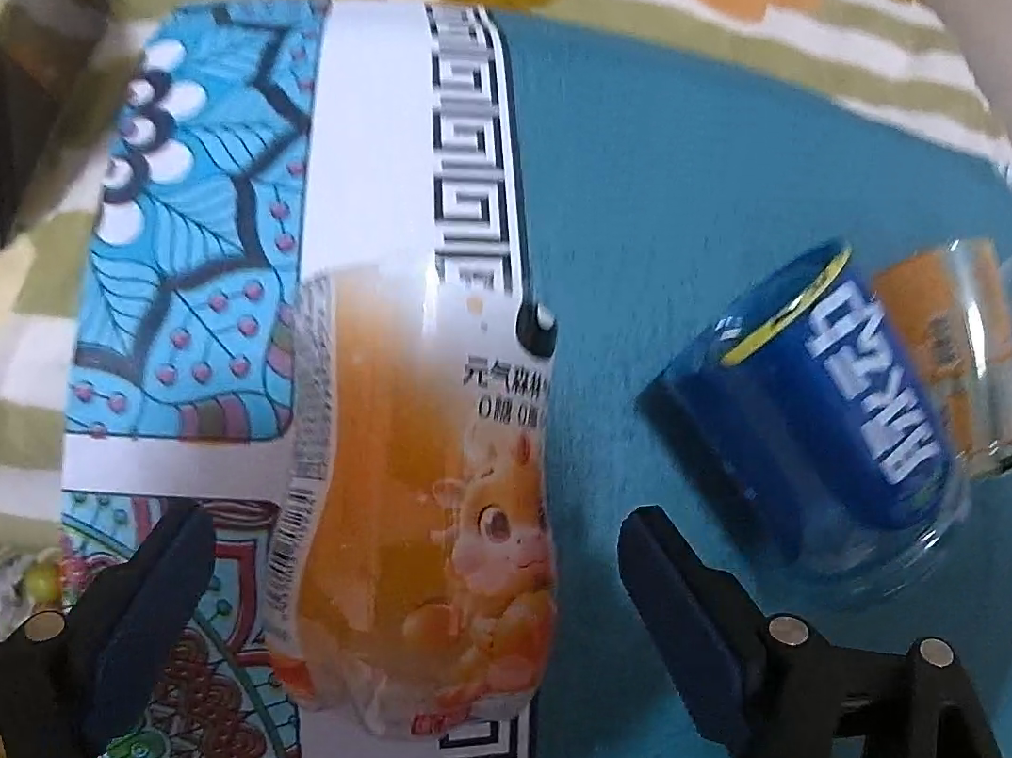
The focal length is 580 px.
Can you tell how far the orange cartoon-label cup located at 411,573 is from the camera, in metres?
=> Maybe 0.090 metres.
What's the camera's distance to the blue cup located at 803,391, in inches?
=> The blue cup located at 803,391 sits about 4.2 inches away.
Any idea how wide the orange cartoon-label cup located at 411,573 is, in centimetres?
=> Around 4.8 centimetres across.
